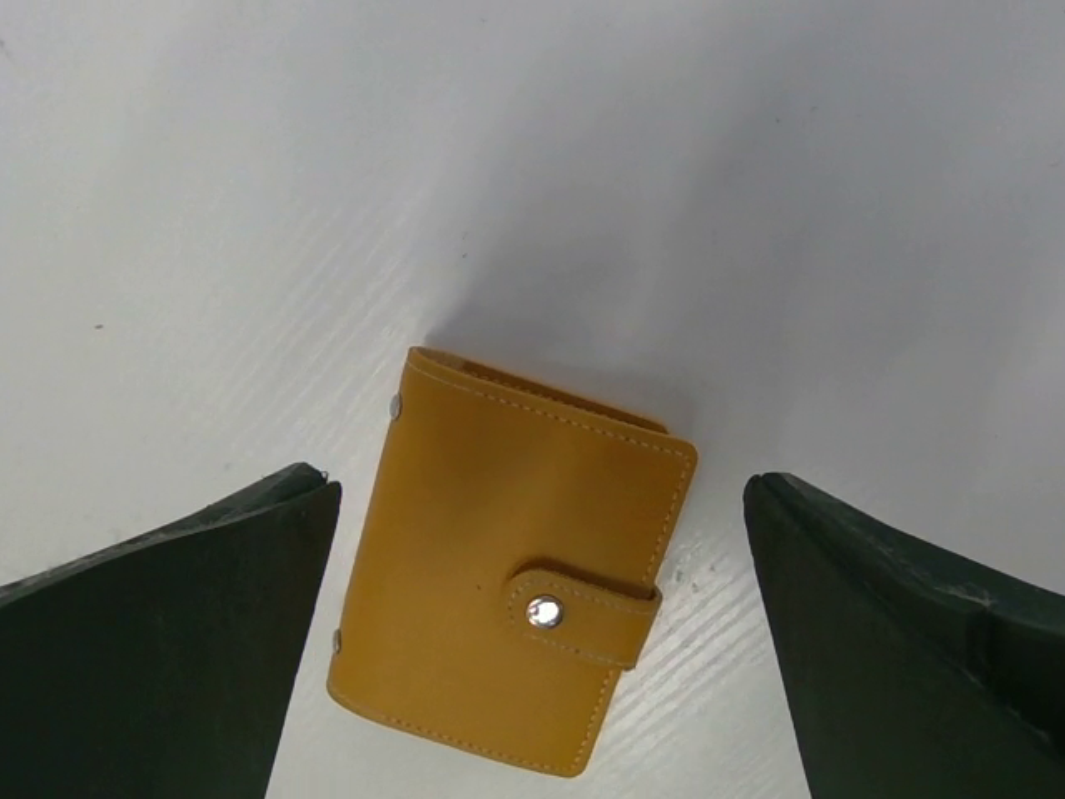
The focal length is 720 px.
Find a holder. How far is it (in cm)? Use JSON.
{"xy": [508, 566], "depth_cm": 18.9}
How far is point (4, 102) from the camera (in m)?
0.200
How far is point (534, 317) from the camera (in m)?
0.192
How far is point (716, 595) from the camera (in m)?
0.200
